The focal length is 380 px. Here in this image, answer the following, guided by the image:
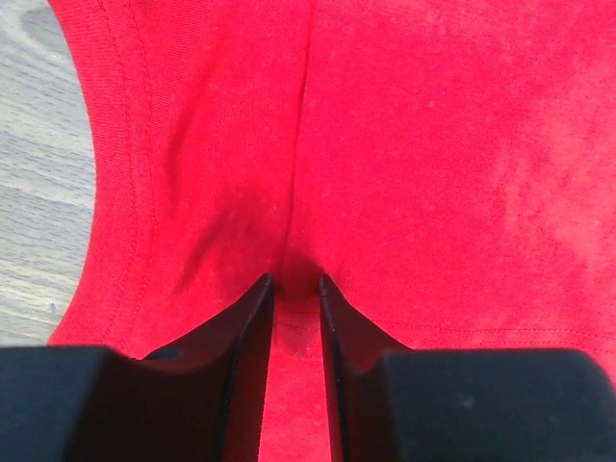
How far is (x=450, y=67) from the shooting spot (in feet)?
0.413

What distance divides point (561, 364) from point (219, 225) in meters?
0.125

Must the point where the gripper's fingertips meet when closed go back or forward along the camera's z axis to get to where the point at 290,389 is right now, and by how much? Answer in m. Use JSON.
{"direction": "forward", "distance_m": 0.023}

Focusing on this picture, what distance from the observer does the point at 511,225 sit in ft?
0.481

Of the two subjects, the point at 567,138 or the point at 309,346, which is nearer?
the point at 567,138

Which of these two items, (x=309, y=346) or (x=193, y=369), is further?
(x=309, y=346)

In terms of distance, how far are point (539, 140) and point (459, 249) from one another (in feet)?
0.160

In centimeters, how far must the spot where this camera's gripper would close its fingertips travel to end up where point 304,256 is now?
1.2

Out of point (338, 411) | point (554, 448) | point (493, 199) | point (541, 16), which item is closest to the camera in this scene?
point (554, 448)

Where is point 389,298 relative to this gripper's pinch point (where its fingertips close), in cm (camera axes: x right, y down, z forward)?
(3.9, 0.7, 0.7)

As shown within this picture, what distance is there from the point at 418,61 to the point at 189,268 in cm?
11.3

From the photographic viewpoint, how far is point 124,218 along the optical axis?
5.61 inches

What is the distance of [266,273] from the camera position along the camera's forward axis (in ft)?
0.475

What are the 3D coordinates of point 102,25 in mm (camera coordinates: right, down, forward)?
(-67, -67, 119)

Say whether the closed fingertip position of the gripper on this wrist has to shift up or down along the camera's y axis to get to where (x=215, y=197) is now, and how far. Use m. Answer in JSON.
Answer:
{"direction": "up", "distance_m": 0.033}

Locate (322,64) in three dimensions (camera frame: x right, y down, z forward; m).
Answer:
(0.004, -0.057, 0.124)

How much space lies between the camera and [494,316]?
0.525 ft

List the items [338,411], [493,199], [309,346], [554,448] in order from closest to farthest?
[554,448], [338,411], [493,199], [309,346]

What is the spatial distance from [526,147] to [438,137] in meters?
0.034

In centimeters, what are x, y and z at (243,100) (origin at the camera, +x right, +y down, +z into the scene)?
(-2.3, -4.6, 12.8)

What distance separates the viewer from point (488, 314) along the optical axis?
0.523ft

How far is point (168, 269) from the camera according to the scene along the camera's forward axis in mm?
150

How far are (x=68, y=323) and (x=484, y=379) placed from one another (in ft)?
0.565

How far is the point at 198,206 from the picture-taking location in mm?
140

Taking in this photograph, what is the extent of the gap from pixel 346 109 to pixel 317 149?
0.017 meters

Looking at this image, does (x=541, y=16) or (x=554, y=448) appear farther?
(x=541, y=16)

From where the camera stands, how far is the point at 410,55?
124mm
